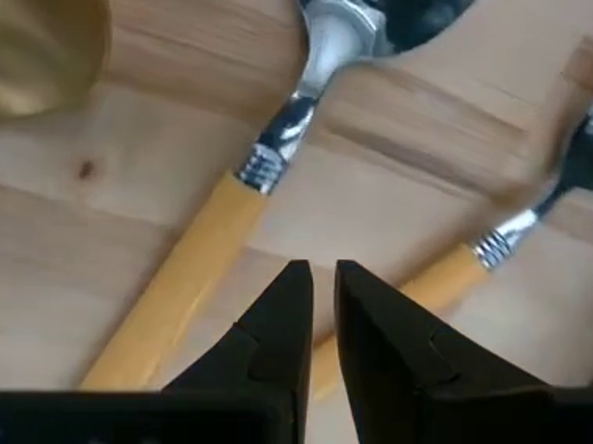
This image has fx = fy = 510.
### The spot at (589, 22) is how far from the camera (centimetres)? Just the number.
13.2

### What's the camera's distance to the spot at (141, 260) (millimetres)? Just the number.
135

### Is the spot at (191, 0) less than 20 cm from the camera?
Yes

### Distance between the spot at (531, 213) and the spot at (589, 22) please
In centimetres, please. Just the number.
5.5

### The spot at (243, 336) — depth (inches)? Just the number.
2.8

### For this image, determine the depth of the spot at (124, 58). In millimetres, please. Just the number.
110

